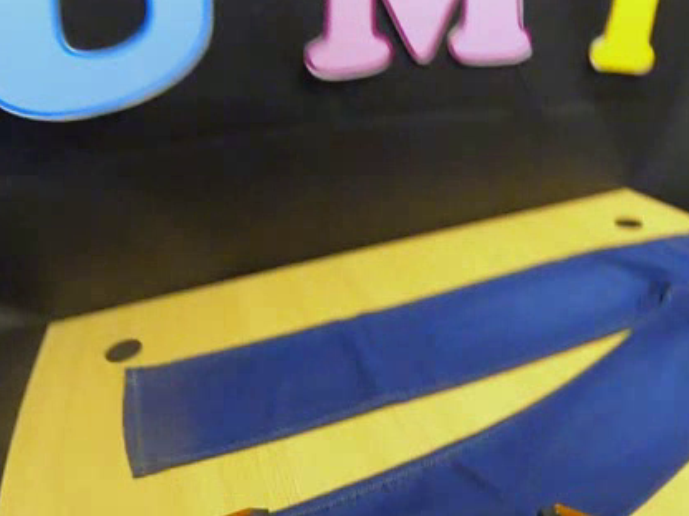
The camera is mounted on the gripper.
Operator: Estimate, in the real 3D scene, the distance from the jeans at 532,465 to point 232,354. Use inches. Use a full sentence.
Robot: The straight-line distance between the jeans at 532,465 and point 232,354 is 14.3 inches.
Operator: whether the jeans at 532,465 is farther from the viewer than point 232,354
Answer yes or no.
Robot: no
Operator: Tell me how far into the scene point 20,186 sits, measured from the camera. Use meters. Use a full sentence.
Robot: The camera sees point 20,186 at a depth of 0.532 meters.
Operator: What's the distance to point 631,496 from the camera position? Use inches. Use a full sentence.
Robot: Point 631,496 has a depth from the camera of 13.4 inches.
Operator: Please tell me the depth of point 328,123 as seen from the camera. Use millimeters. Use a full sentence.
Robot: The depth of point 328,123 is 622 millimeters.
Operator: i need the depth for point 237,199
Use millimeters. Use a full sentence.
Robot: The distance from the camera to point 237,199 is 645 millimeters.
